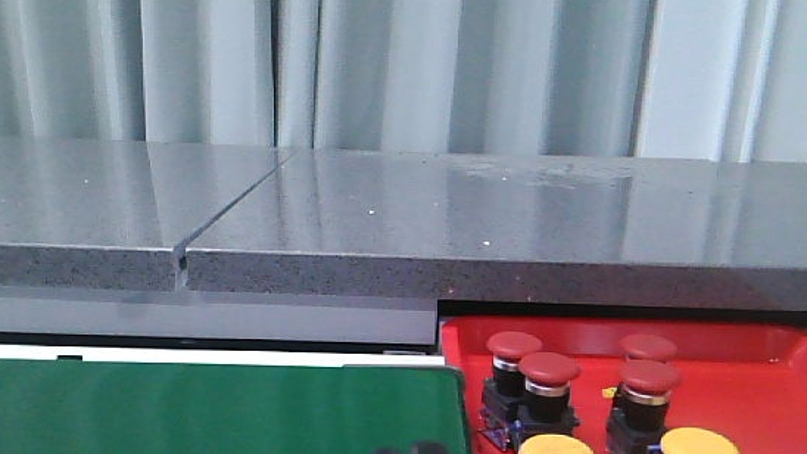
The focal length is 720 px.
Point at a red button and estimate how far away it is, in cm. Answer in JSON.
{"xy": [548, 369], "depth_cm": 45.3}
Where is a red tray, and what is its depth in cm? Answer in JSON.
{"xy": [767, 386], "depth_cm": 60.6}
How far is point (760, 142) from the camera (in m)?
1.204
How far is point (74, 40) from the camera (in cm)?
120.6
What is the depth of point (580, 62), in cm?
122.2
